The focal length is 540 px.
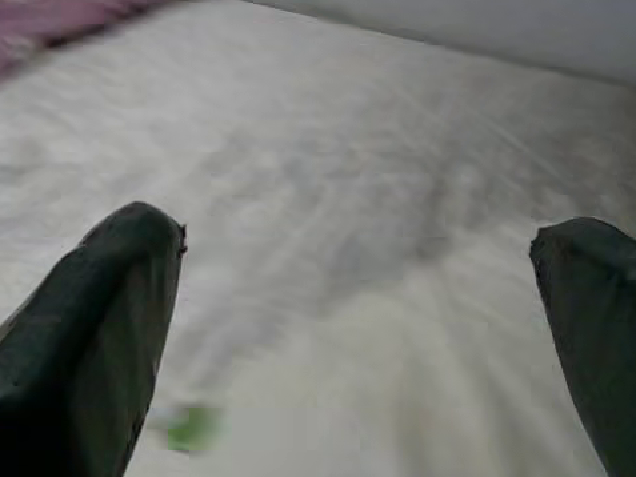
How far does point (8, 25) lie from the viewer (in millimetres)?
1015

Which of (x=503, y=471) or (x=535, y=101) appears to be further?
(x=535, y=101)

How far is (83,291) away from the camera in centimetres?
6.7

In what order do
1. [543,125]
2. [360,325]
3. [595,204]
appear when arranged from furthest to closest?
1. [543,125]
2. [595,204]
3. [360,325]

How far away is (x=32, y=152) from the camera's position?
750mm

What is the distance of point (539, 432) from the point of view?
11.41 inches

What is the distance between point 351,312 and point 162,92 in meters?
0.676

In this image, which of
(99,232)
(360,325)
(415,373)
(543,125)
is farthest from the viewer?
(543,125)

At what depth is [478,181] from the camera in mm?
802

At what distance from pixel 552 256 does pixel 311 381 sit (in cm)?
24.6

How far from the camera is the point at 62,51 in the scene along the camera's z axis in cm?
101.3

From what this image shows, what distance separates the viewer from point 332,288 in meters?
0.606

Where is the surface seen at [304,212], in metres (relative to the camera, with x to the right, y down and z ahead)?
(-0.017, -0.034, 0.705)

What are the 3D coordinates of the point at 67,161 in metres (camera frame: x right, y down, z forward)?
(-0.340, -0.104, 0.740)

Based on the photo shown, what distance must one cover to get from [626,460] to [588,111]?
3.519ft

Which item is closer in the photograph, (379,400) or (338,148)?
(379,400)

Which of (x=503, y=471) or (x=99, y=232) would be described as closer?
(x=99, y=232)

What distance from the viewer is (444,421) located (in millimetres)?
291

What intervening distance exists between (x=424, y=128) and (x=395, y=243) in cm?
31.3

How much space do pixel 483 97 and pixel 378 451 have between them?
873mm

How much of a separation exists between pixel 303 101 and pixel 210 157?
24.1 cm

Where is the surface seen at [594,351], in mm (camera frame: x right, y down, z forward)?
(42, 17, 85)

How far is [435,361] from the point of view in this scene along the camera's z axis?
323 mm
